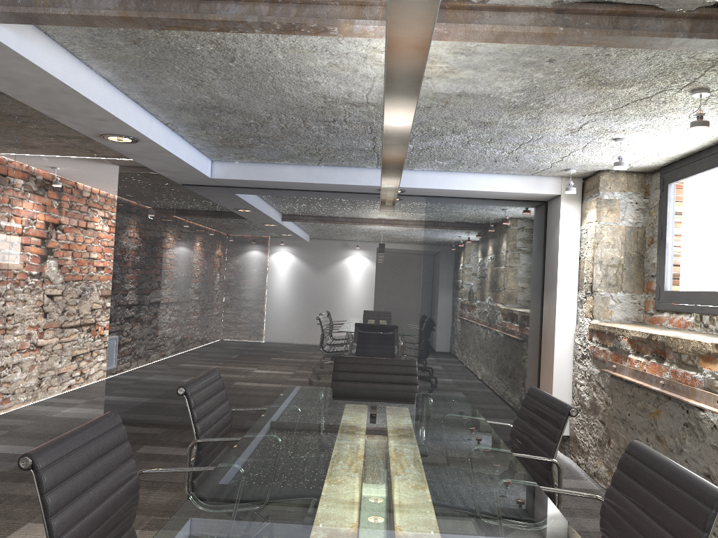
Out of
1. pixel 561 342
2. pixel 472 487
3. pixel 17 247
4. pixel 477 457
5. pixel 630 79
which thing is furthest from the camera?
pixel 561 342

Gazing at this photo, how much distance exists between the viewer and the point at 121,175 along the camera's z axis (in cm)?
525

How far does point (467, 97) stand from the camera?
2.92m

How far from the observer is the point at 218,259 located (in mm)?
5208

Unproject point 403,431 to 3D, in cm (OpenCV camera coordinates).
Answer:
(16, 60, 230)

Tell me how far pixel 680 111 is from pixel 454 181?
6.46 feet

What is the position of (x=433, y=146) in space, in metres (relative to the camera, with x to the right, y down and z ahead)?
(0.47, -0.78, 3.94)

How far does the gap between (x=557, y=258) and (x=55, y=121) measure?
359 cm

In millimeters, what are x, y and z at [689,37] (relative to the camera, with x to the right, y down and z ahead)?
(1026, -719, 1930)

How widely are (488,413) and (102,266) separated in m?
3.36

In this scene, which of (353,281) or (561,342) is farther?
(353,281)

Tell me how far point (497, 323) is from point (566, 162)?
1.49 metres

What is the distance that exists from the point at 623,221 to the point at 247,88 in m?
2.84

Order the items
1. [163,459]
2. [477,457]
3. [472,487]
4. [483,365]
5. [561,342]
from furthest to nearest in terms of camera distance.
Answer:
[483,365]
[561,342]
[163,459]
[477,457]
[472,487]

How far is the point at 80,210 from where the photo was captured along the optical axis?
4.61 m

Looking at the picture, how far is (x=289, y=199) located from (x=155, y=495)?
8.49ft

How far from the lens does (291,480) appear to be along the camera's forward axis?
167cm

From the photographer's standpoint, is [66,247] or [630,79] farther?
[66,247]

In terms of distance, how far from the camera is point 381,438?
219 centimetres

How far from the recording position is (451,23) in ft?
6.41

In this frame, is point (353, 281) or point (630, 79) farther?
point (353, 281)

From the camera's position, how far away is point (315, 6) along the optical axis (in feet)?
6.58

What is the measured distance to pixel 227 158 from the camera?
4.71 metres
